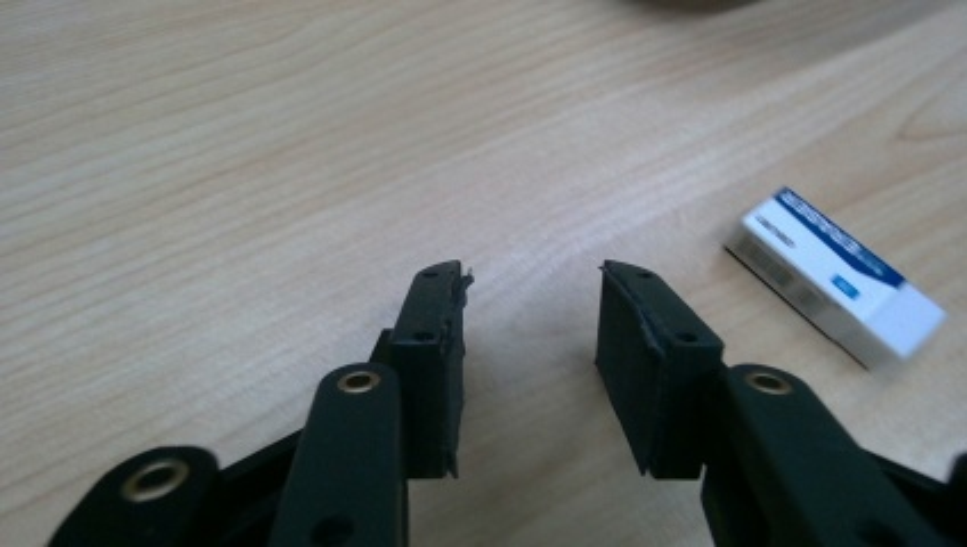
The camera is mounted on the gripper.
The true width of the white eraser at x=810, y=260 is 2.0 centimetres.
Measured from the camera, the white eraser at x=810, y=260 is 11.1 centimetres away.
